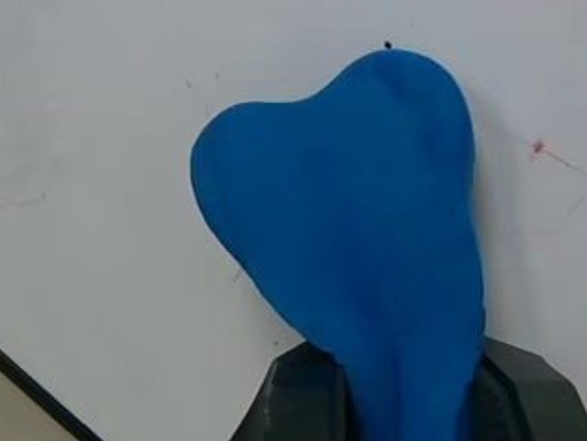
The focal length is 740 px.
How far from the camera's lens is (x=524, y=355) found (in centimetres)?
8.7

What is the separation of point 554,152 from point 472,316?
2.9 cm

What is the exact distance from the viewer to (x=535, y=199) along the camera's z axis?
0.10 m

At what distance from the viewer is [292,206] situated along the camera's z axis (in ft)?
0.30

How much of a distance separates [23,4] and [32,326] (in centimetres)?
5.7

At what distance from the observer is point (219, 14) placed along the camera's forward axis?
0.11m

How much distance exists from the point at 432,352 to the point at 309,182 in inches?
1.02

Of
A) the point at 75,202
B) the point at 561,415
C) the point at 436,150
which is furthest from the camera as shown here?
the point at 75,202

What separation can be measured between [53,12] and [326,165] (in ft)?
0.20

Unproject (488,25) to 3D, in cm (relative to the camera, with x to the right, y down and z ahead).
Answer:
(2.6, -2.6, 10.0)

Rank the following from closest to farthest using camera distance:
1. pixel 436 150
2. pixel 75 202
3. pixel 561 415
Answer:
pixel 561 415, pixel 436 150, pixel 75 202

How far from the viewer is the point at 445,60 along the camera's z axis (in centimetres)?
10.3

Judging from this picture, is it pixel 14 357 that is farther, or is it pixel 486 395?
pixel 14 357

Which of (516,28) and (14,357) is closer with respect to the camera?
(516,28)

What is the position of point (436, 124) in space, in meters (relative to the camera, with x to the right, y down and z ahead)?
(0.018, -0.012, 0.094)

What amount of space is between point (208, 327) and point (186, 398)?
15 millimetres

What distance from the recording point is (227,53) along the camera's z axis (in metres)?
0.12

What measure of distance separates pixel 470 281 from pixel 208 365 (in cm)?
5.5

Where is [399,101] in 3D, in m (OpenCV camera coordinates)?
(0.014, -0.015, 0.095)

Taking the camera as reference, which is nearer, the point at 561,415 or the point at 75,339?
the point at 561,415

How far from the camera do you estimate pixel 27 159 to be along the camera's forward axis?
0.13 metres

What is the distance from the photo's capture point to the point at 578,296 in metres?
0.10

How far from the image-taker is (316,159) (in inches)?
3.68
